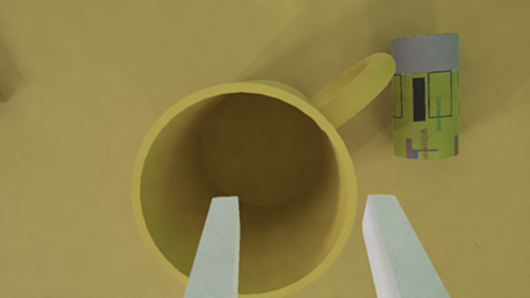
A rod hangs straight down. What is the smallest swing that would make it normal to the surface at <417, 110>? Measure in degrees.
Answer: 29 degrees
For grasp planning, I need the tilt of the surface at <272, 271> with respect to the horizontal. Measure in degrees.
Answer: 90 degrees
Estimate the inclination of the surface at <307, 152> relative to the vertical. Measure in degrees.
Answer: 90 degrees
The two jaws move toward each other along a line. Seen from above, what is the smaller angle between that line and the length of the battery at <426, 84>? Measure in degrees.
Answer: 86 degrees
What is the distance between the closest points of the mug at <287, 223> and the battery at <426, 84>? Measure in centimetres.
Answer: 2.0 cm
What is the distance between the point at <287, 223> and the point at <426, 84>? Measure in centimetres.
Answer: 9.6 cm
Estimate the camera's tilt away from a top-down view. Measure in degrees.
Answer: 10 degrees
